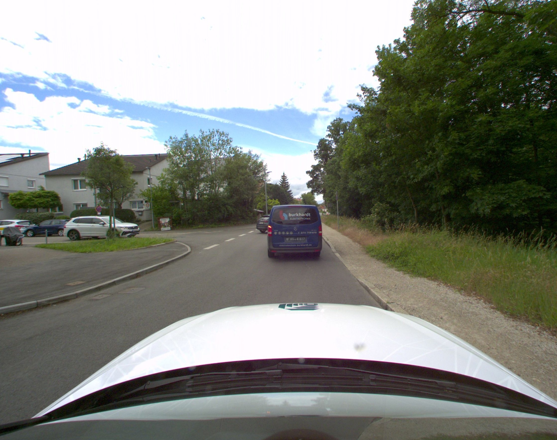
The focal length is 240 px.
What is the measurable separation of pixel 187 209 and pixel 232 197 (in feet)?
19.8

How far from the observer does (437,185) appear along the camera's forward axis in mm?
9568

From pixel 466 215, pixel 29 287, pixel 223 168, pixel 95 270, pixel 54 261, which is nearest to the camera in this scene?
pixel 29 287

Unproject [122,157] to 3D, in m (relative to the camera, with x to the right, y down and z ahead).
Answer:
(-8.69, -3.48, 14.04)

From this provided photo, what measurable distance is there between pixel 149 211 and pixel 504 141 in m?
32.1

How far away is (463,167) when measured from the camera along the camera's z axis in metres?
9.20

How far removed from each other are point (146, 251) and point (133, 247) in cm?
158

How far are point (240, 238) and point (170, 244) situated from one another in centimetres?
400

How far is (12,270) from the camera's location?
7.30m

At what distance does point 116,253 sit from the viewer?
1013 cm

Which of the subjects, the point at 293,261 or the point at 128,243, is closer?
the point at 293,261

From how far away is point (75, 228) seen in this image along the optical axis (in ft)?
57.5

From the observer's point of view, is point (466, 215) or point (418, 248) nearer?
point (418, 248)

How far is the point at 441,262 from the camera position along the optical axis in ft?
17.1

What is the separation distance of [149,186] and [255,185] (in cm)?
1265

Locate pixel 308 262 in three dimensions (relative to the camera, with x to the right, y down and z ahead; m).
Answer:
(0.96, 1.30, 7.52)

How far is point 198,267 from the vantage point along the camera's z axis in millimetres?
7201

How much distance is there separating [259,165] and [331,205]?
14.6 m

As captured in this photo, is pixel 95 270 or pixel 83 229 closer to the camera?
pixel 95 270

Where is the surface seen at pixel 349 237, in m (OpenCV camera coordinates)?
(3.99, 0.94, 13.16)

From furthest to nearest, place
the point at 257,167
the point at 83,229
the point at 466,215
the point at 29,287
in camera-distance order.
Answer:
the point at 257,167 > the point at 83,229 > the point at 466,215 > the point at 29,287

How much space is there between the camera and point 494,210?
28.0 ft

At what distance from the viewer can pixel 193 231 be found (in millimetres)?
23041
